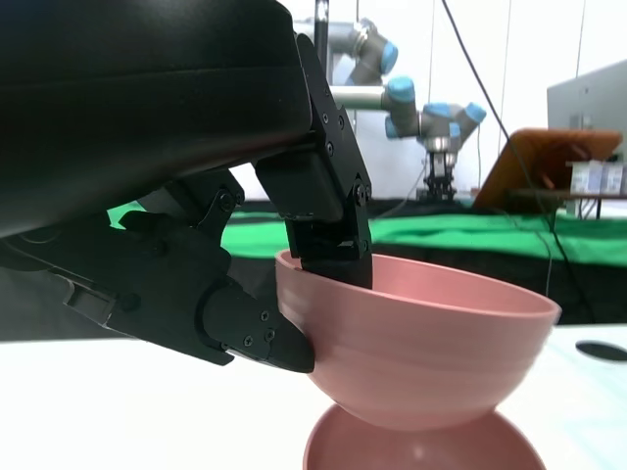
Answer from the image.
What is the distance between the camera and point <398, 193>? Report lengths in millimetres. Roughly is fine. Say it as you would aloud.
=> One thousand nine hundred fifty-seven millimetres.
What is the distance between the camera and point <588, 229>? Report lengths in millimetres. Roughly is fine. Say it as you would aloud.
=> Eight hundred twenty-one millimetres.
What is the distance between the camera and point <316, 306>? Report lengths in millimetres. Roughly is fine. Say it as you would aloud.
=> One hundred thirty-one millimetres.
